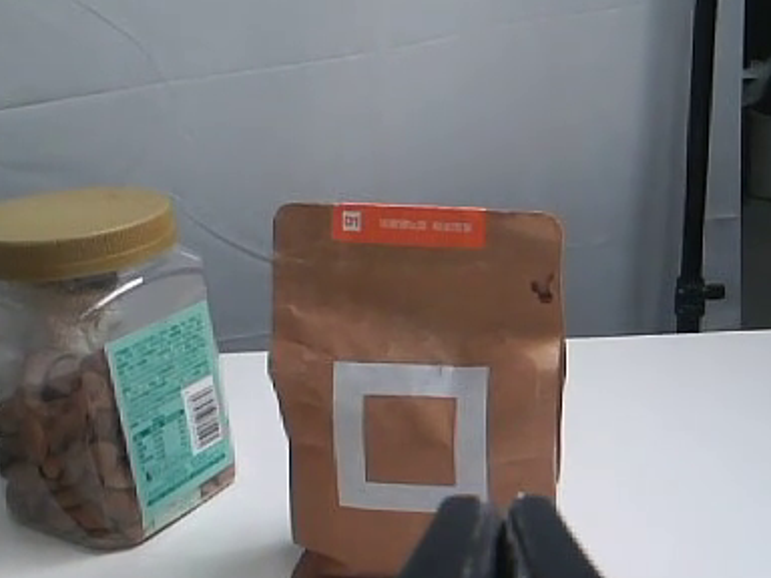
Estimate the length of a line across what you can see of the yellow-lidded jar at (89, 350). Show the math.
True size ≈ 18.6 cm
Edges: (60, 192), (125, 546)
Size in pixels = √((125 − 60)² + (546 − 192)²) = 360 px
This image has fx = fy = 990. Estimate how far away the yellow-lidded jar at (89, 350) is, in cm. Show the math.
Distance = focal length × true size ÷ size in pixels = 990 × 18.6 ÷ 360 = 51.1 cm
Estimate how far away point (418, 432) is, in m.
0.435
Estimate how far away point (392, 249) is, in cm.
42.7
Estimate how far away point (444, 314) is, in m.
0.428
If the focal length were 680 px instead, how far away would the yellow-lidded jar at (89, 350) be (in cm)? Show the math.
Distance = focal length × true size ÷ size in pixels = 680 × 18.6 ÷ 360 = 35.1 cm
